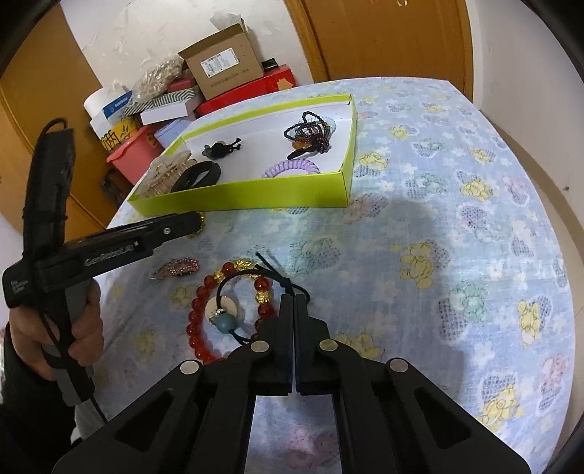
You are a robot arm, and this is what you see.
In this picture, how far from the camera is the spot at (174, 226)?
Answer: Roughly 0.162 meters.
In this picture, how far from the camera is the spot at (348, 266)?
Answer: Roughly 0.133 meters.
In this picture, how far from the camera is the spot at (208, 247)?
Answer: Roughly 0.181 meters.
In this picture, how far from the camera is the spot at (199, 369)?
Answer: Roughly 0.061 meters.
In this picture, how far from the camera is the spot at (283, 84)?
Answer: Roughly 0.691 meters.
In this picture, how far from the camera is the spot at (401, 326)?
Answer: Roughly 0.103 meters.
